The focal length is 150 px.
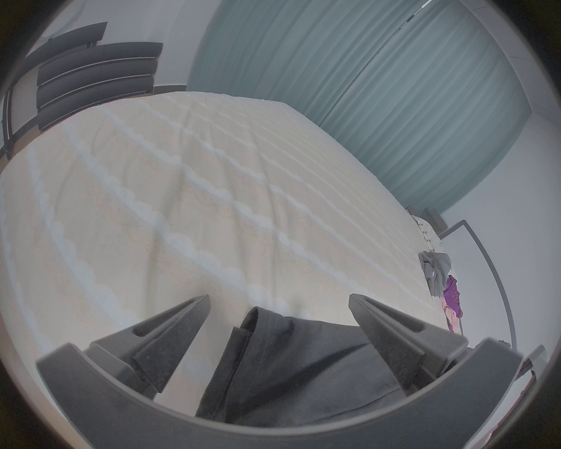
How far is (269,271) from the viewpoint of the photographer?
152 millimetres

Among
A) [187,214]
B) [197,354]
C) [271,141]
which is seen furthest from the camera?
[271,141]

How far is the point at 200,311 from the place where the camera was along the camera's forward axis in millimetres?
81

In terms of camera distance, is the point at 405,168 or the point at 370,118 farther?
the point at 405,168

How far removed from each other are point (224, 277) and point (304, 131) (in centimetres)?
69.7

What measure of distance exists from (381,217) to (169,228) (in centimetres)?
58.8

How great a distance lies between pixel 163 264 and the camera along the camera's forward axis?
0.336 ft

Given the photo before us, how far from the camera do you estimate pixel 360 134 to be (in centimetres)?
114.0

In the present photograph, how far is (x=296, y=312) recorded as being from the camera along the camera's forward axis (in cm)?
14.1

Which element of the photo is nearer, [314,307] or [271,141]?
[314,307]

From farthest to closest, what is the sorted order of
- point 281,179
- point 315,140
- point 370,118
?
point 370,118 > point 315,140 > point 281,179

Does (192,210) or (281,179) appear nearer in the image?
(192,210)

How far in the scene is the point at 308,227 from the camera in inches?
8.87

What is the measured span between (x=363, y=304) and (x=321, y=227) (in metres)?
0.175

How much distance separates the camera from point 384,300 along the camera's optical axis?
0.750 feet

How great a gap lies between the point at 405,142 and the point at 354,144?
49.0 centimetres

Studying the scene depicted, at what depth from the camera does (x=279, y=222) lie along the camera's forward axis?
0.657 ft

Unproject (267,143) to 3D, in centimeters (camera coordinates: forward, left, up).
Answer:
(32.6, 3.0, 18.8)

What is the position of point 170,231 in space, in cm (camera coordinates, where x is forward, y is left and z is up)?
(12.0, 10.0, -0.6)

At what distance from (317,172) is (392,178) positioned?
1.417 meters

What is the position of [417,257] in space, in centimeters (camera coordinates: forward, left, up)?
(52.1, -60.6, -14.3)

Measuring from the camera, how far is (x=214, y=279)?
12.0 cm

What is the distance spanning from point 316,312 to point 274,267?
0.228 ft
